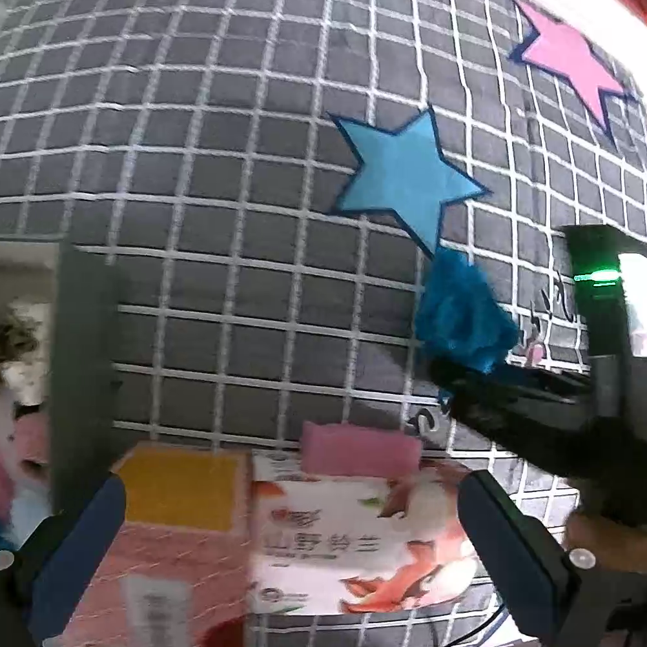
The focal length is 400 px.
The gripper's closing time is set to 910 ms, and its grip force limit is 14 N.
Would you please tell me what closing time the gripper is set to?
The gripper's closing time is set to 910 ms.
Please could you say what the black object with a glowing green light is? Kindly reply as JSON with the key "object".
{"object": "robot gripper"}
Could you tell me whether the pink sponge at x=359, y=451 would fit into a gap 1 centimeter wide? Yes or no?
No
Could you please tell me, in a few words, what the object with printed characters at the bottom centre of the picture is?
A tissue pack
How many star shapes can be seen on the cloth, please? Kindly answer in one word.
Two
